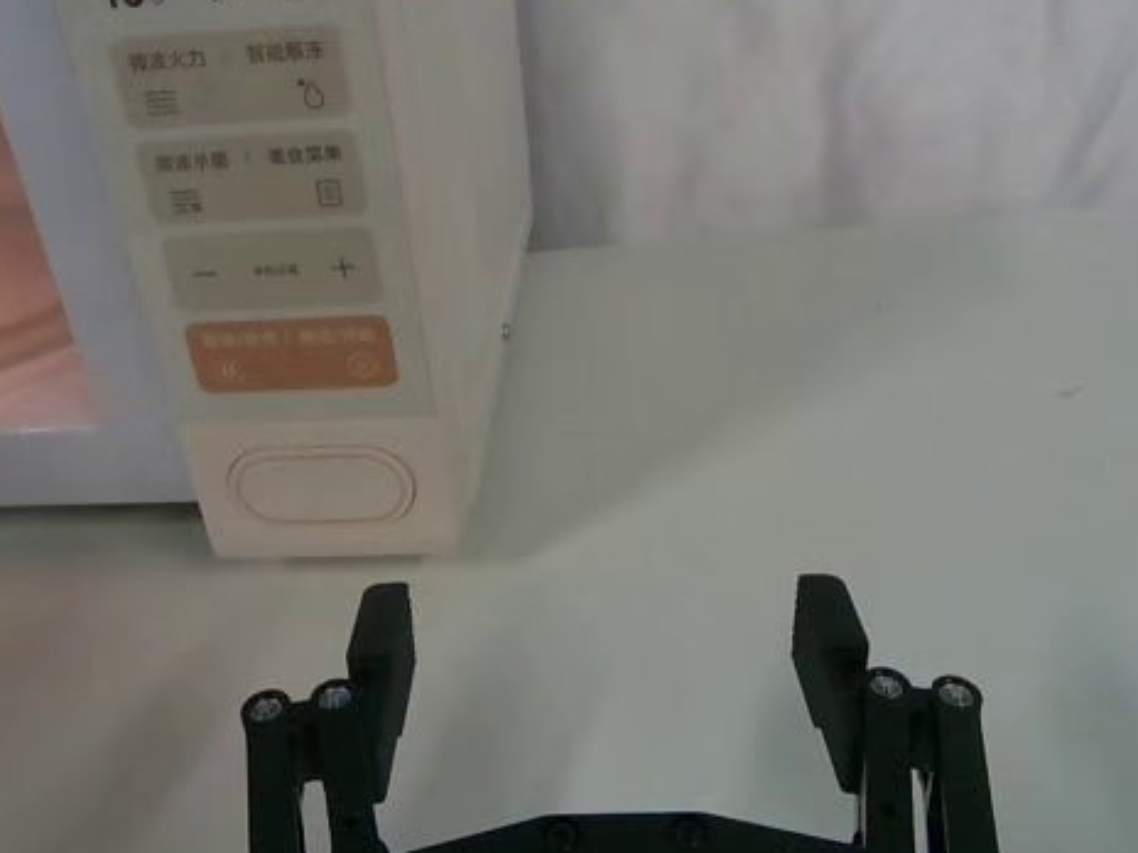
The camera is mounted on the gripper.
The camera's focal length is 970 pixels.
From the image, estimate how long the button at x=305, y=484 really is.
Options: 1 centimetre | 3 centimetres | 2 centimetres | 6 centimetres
6 centimetres
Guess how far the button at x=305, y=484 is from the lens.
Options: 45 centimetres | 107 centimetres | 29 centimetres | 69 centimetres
29 centimetres
